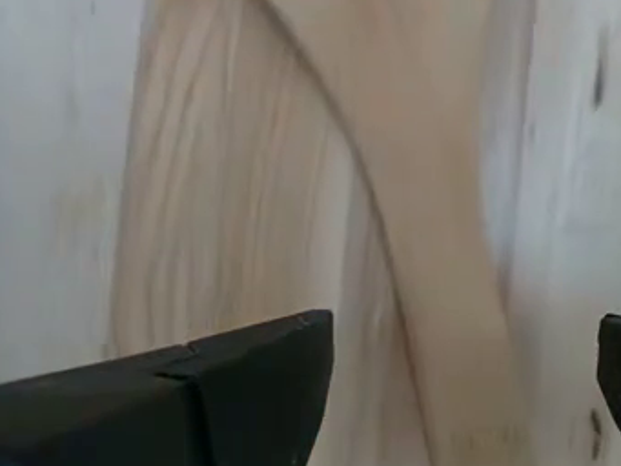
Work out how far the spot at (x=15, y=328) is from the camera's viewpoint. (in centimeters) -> 12 centimetres.
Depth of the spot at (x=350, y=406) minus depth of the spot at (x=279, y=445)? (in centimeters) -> 3 centimetres.
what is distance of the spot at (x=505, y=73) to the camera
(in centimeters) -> 12 centimetres.
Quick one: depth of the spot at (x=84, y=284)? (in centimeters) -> 12 centimetres.
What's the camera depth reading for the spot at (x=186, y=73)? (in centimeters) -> 12 centimetres.
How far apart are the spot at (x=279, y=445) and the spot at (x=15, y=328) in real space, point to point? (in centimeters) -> 6 centimetres.
